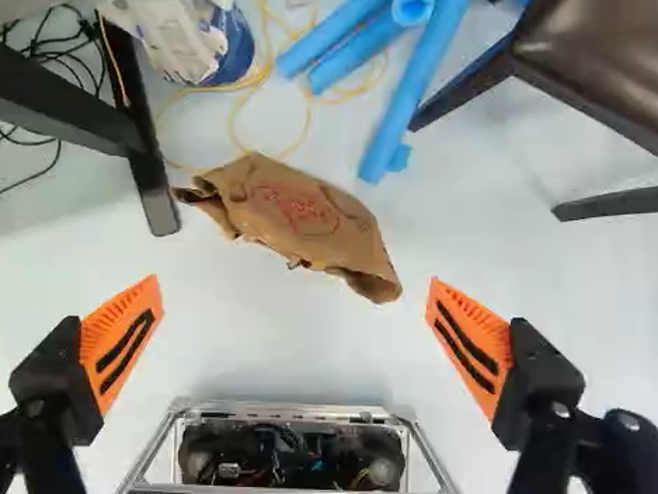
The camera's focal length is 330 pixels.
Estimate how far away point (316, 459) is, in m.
0.710
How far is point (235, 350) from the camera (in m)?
0.809
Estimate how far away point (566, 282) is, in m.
0.820
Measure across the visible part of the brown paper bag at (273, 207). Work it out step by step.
Real span ≈ 32.8 cm
Opposite edges: (205, 174), (392, 265)
Apparent span = √((392 − 205)² + (265 − 174)²) = 208 px
